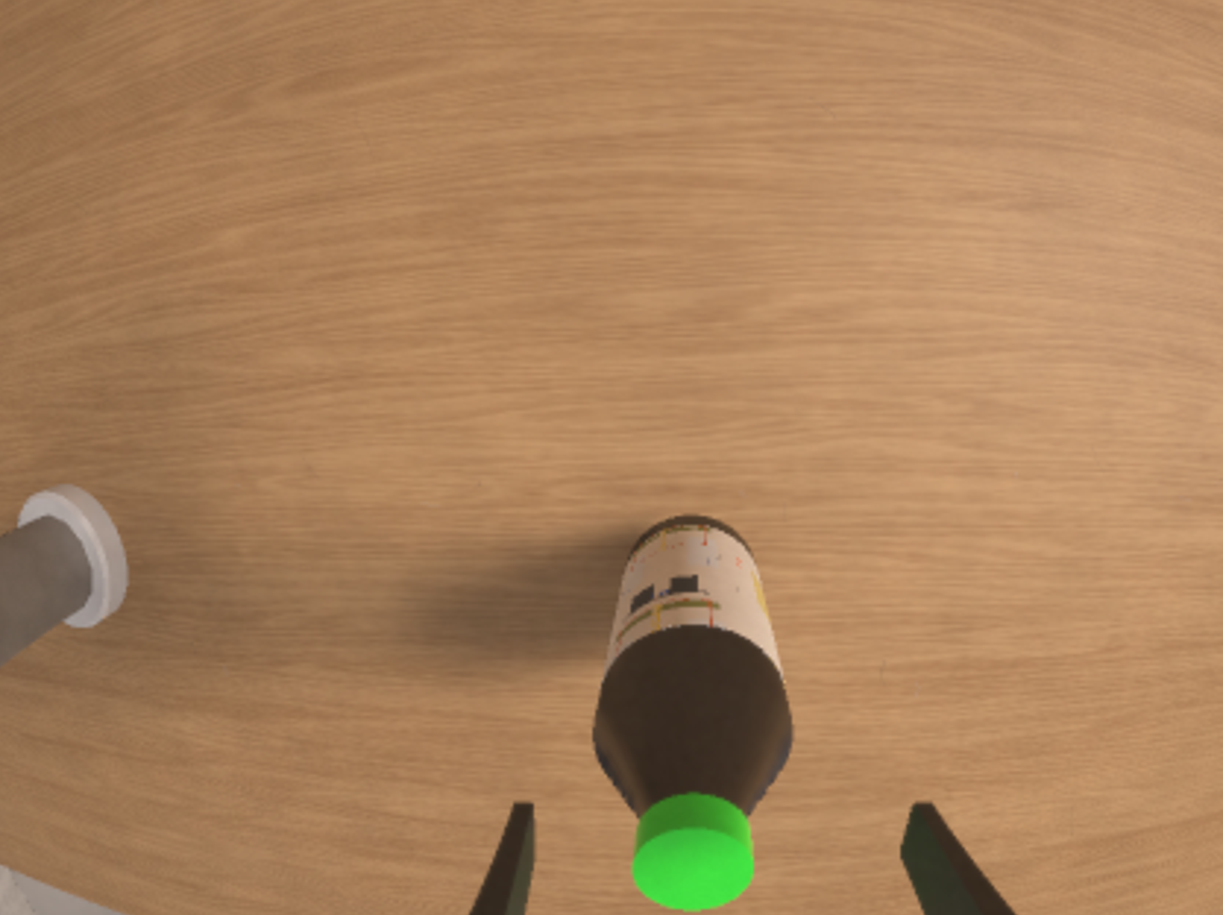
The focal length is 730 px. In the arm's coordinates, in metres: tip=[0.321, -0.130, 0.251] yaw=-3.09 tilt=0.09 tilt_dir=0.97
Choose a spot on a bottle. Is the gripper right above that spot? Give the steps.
Bottle: pixel (693, 711)
Where the gripper would land: (704, 515)
Gap right in the picture ~ -0.006 m
Gap up in the picture ~ -0.009 m
Picture right, in the arm's axes = (cos(yaw), sin(yaw)) = (cos(-3.09), sin(-3.09)) = (-0.999, -0.052)
Picture up, in the arm's axes = (-sin(yaw), cos(yaw)) = (0.052, -0.999)
Move = gap right * picture right + gap up * picture up = -0.006 * (-0.999, -0.052) + (-0.009) * (0.052, -0.999) = (0.006, 0.009) m
New position = tip + move = (0.321, -0.130) + (0.006, 0.009) = (0.327, -0.121) m
Length of the move = sqrt(0.006**2 + 0.009**2) = 0.011 m
Lined up (within 0.02 m)? 0.011 < 0.02, so yes
